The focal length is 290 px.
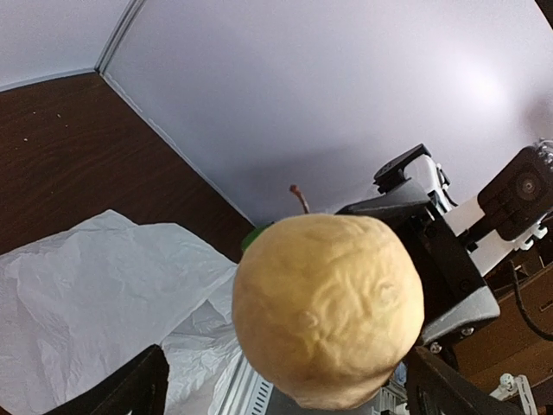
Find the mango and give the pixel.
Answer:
(328, 303)

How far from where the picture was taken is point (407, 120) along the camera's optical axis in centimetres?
60.8

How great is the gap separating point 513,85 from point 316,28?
490 millimetres

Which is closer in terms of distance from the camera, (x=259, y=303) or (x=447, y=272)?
(x=259, y=303)

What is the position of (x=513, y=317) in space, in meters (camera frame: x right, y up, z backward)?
(1.843, -0.813, -1.731)

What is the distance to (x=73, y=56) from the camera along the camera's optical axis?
21.08 inches

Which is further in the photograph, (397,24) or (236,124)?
(236,124)

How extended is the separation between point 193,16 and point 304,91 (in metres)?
0.343

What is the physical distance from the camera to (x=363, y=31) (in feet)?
1.750

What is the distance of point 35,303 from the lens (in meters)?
0.153

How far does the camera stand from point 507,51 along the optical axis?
0.462 metres

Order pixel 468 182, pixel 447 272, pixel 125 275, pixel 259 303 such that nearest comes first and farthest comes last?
1. pixel 259 303
2. pixel 447 272
3. pixel 125 275
4. pixel 468 182

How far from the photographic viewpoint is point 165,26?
1.973 feet

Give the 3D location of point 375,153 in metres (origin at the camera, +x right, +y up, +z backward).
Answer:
(0.220, 0.150, -0.663)

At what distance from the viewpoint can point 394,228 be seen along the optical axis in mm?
178

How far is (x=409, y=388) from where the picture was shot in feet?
0.286

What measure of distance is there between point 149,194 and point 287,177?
34.5cm

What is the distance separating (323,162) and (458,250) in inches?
22.47
